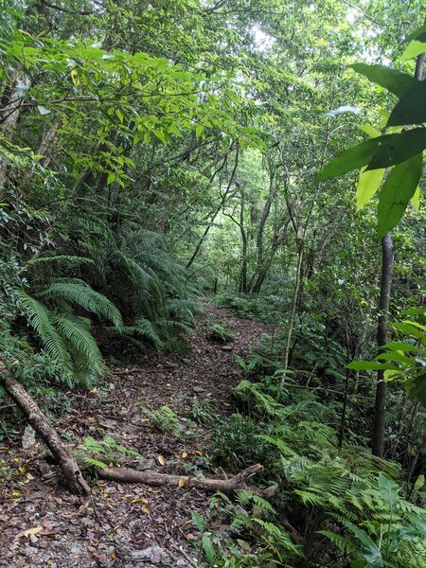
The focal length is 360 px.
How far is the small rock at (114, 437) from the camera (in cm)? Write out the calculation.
Opposite edges: (103, 438), (122, 439)
Physical size ≈ 16.9 cm
Apparent size = √((122 - 103)² + (439 - 438)²) = 19 px
Distance from the camera = focal length · physical size / apparent size = 360 · 16.9 / 19 = 320.2 cm
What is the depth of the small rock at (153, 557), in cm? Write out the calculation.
Opposite edges: (131, 552), (170, 560)
Physical size ≈ 23.6 cm
Apparent size = √((170 - 131)² + (560 - 552)²) = 40 px
Distance from the camera = focal length · physical size / apparent size = 360 · 23.6 / 40 = 212.4 cm
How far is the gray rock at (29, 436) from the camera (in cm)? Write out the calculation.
Opposite edges: (29, 425), (27, 449)
Physical size ≈ 18.8 cm
Apparent size = √((29 - 27)² + (449 - 425)²) = 24 px
Distance from the camera = focal length · physical size / apparent size = 360 · 18.8 / 24 = 282.0 cm
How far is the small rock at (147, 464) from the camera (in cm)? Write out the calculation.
Opposite edges: (138, 465), (156, 464)
Physical size ≈ 15.0 cm
Apparent size = √((156 - 138)² + (465 - 464)²) = 18 px
Distance from the camera = focal length · physical size / apparent size = 360 · 15.0 / 18 = 300.0 cm
